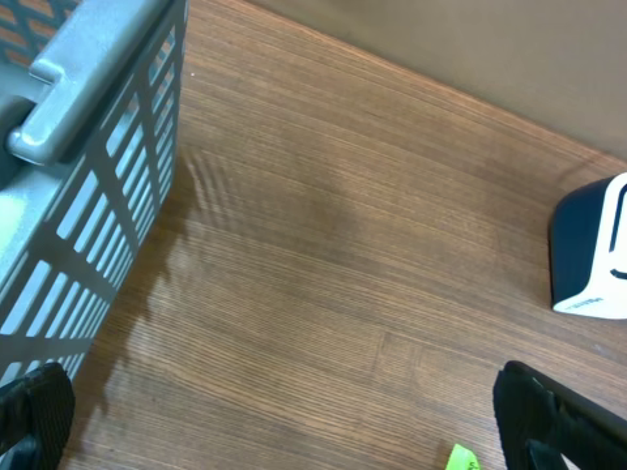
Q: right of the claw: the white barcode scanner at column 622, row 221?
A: yes
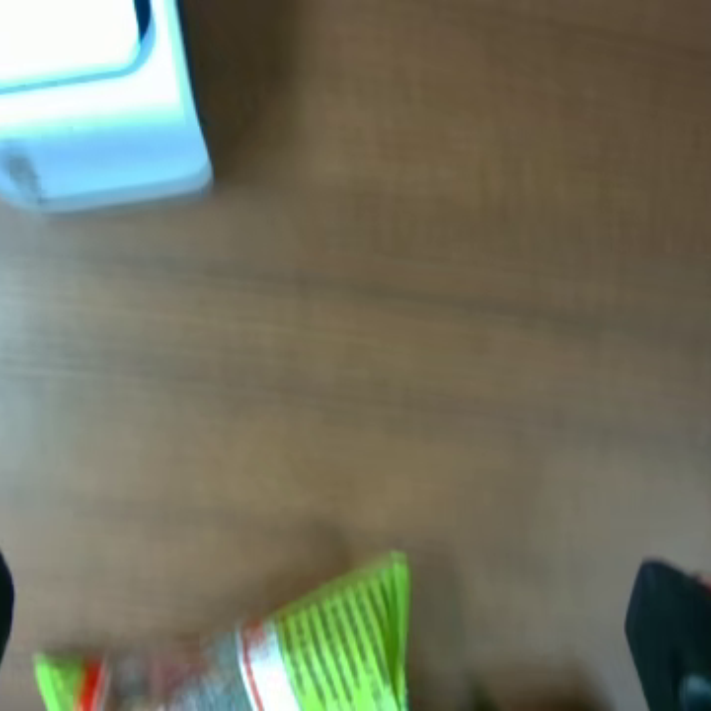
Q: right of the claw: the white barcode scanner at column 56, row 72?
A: no
